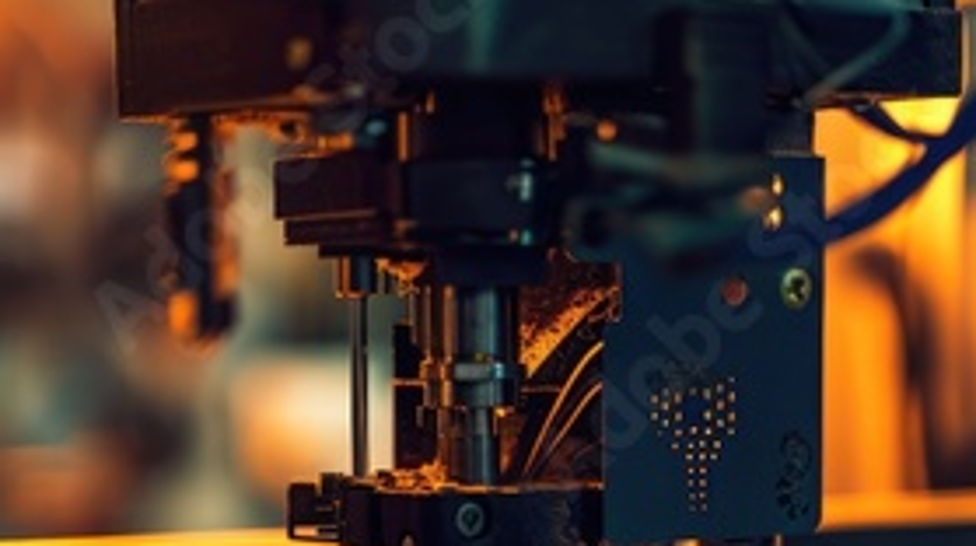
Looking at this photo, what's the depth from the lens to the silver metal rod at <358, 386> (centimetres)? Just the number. 119.1
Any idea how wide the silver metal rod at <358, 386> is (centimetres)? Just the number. 0.5
